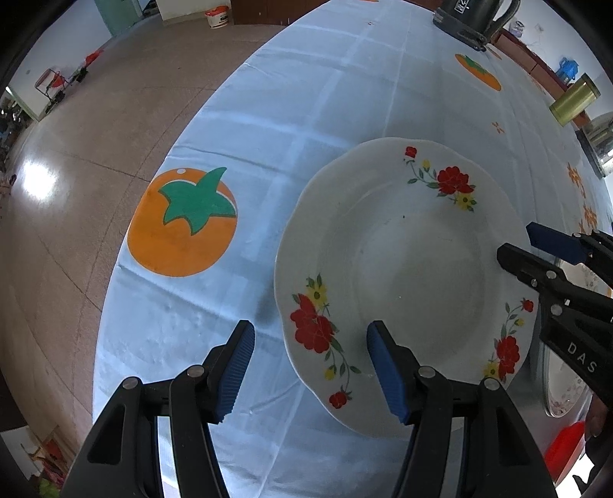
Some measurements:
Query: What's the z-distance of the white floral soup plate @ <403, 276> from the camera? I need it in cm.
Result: 13.1 centimetres
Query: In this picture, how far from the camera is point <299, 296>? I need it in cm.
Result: 10.4 centimetres
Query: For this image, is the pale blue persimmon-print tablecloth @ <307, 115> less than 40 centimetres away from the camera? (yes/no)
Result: yes
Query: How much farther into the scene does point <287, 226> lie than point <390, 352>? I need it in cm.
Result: 2.2 centimetres
